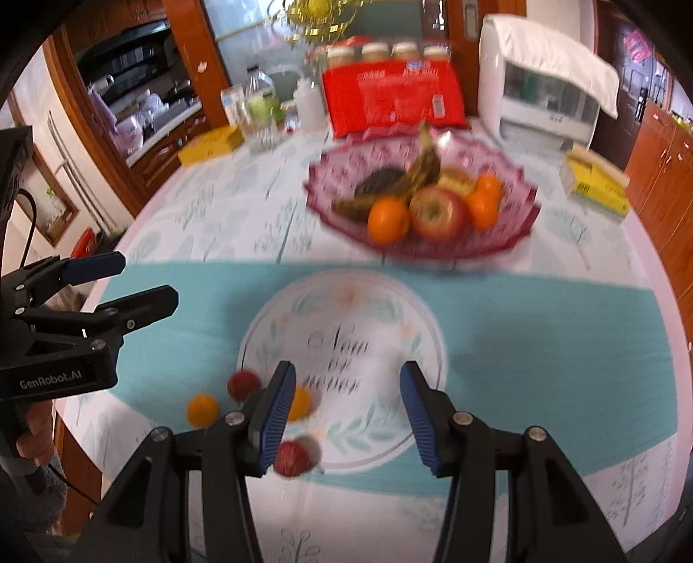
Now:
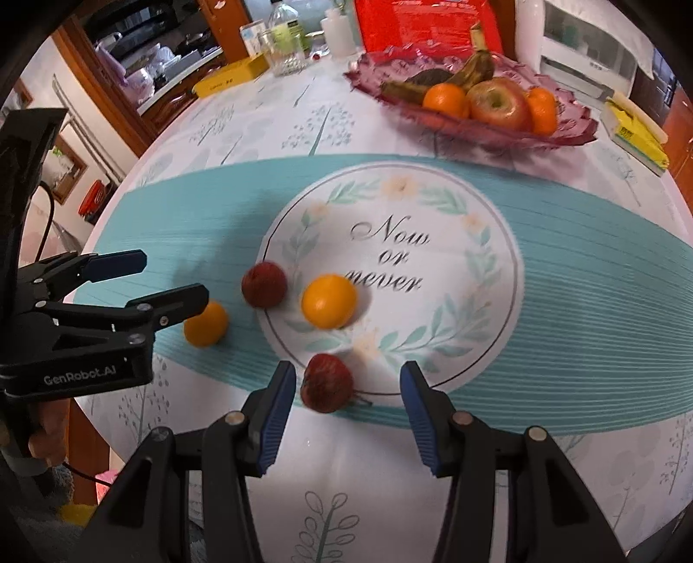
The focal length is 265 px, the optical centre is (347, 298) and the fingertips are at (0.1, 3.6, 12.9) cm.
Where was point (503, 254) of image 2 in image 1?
[430, 356]
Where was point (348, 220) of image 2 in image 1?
[305, 331]
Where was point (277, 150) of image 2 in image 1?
[251, 253]
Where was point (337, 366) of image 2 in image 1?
[295, 450]
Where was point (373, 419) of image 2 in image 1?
[326, 483]
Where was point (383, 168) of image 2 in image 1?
[336, 279]
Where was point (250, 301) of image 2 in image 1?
[233, 396]
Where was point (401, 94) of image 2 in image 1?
[349, 214]
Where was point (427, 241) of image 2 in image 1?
[367, 349]
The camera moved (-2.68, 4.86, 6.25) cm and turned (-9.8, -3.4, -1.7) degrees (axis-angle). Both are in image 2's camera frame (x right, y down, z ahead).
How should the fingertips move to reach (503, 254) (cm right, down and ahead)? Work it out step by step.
Match in image 1: (430, 356)
Lens distortion: too large to triangulate
Estimated depth ~ 17.1 cm
Right of the camera ~ 11.6 cm
Down from the camera ~ -3.2 cm
From the fingertips = (right, down, depth) - fingertips = (11.6, -3.2, 17.1) - (0.1, 3.6, 12.9) = (11.5, -6.8, 4.2) cm
Would the fingertips close on that exact spot? no
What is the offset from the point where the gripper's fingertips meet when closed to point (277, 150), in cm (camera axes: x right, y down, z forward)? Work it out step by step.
Match in image 1: (251, 253)
Lens distortion: too large to triangulate
Estimated depth ~ 26.5 cm
Right of the camera ~ -8.1 cm
Down from the camera ~ -17.0 cm
From the fingertips = (right, down, depth) - fingertips = (-8.1, -17.0, 26.5) - (0.1, 3.6, 12.9) = (-8.2, -20.6, 13.6) cm
Would the fingertips close on that exact spot? no
